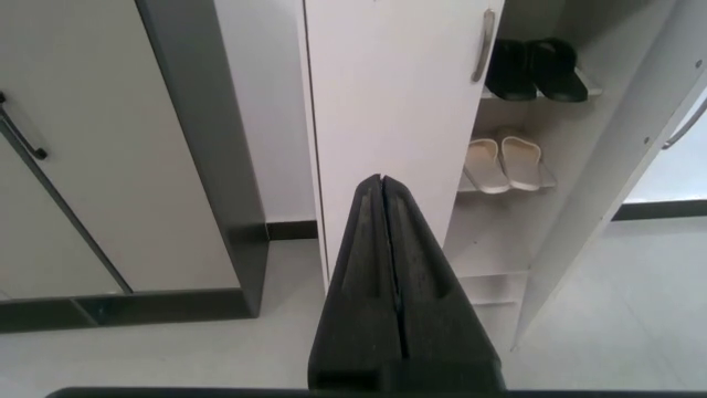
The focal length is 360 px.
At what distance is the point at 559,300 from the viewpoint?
1.096 meters

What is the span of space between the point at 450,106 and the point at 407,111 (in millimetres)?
75

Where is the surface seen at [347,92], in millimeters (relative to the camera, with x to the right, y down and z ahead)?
(-2, -178, 573)

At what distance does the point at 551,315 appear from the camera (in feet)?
3.515

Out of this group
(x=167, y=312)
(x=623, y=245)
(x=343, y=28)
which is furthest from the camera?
(x=623, y=245)

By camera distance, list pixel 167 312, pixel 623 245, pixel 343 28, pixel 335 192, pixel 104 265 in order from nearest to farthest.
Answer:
pixel 343 28
pixel 335 192
pixel 104 265
pixel 167 312
pixel 623 245

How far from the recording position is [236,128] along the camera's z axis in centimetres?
92.9

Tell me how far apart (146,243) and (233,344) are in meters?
0.401

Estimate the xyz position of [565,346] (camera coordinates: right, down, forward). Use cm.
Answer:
(61.4, 40.2, 101.4)

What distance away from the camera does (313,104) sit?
1.892ft

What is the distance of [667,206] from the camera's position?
1.320 m

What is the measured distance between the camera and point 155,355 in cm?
101.1

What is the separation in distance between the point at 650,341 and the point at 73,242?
1521 mm

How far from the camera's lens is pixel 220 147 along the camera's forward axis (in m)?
0.786

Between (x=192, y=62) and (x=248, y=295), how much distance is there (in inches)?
23.90

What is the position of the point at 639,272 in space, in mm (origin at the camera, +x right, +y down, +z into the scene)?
(958, 222, 1173)

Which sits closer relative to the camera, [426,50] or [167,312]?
[426,50]

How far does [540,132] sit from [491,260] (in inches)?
14.77

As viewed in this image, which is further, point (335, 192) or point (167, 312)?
point (167, 312)

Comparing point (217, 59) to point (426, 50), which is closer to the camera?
point (426, 50)

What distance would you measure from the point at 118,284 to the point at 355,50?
32.51 inches

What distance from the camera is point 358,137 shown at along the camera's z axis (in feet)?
2.092

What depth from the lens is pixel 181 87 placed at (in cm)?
59.1
